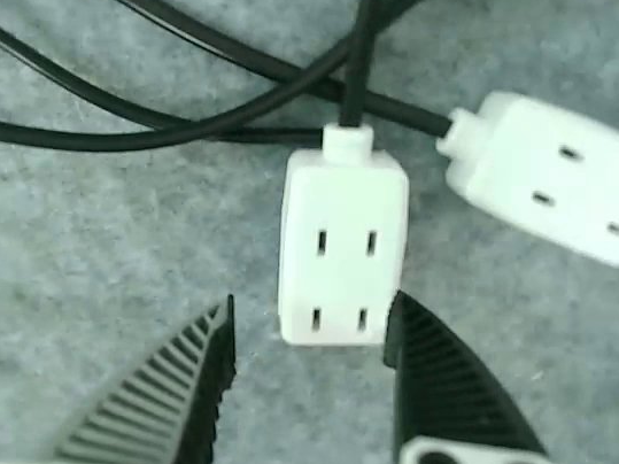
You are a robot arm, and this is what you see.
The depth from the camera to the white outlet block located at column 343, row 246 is 0.127 meters.
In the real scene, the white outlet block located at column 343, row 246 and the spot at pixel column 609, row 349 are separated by 0.103 meters, point to point.
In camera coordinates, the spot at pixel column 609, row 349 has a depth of 0.171 meters.
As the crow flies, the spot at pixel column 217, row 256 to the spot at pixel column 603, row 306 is 0.119 meters.
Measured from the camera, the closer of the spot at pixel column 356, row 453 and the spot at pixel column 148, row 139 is the spot at pixel column 148, row 139.
